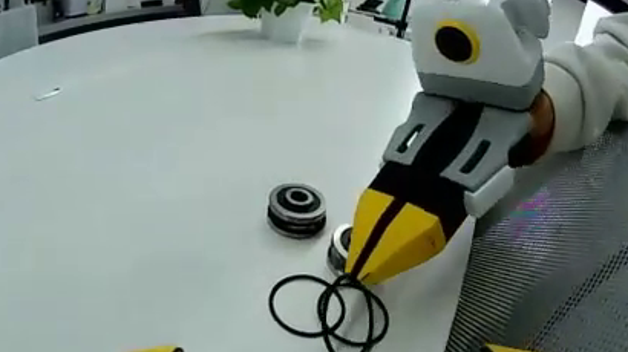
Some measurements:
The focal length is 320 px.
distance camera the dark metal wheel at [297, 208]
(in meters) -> 0.221
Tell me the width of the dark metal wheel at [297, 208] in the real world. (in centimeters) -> 4.0
